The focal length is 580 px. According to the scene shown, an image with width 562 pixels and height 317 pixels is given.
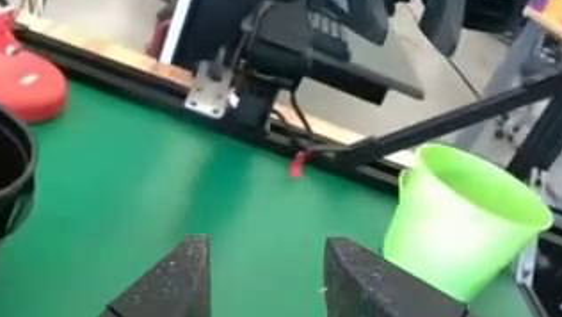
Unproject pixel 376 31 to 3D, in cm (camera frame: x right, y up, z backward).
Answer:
(5.3, 7.2, -33.7)

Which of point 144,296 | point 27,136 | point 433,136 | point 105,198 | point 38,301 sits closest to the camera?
point 144,296

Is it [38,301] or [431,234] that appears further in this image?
[431,234]

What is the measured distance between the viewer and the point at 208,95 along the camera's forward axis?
783 mm

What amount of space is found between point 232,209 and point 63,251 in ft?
0.646

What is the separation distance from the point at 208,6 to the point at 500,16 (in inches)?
28.21

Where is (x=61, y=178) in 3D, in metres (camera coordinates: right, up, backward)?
(-0.210, -0.020, -0.531)

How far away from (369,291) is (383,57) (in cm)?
110.0

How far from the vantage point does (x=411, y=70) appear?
116.0 cm

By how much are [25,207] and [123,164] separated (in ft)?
0.840

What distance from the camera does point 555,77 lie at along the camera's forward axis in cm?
73.2

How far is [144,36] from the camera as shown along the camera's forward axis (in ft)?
10.975

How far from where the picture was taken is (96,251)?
46.7 cm

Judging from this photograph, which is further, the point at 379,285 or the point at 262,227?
the point at 262,227

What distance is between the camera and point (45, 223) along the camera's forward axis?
469mm

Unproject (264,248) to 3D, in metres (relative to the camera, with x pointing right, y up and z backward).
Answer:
(-0.018, -0.087, -0.563)

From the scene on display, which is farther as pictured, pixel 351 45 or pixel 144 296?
pixel 351 45

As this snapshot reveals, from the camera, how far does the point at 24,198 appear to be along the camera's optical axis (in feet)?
1.089

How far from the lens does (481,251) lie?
0.574 meters

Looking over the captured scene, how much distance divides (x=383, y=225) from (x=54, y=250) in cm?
39.7

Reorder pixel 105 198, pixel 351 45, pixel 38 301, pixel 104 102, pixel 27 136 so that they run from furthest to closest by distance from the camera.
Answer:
pixel 351 45
pixel 104 102
pixel 105 198
pixel 38 301
pixel 27 136

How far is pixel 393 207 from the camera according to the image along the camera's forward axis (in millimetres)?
754

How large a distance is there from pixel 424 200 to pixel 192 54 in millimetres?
630
